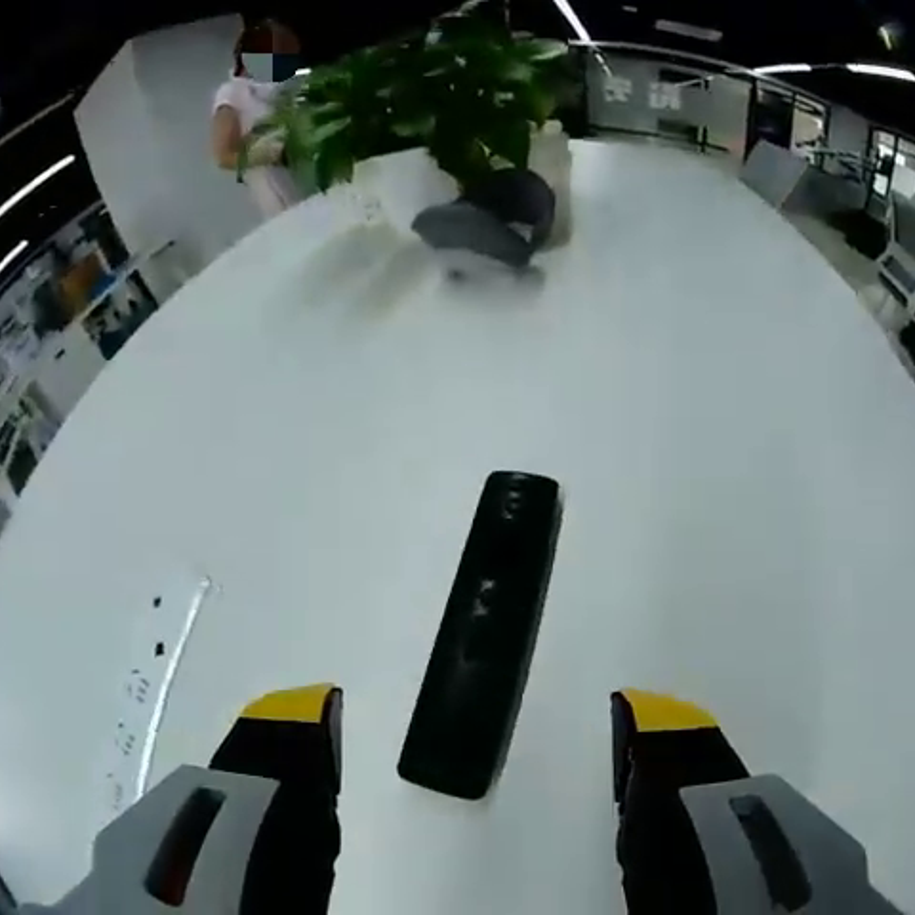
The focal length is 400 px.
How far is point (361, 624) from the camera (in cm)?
17.7
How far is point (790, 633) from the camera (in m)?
0.143
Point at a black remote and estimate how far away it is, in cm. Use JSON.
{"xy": [464, 719], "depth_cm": 14.1}
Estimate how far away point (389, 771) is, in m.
0.138
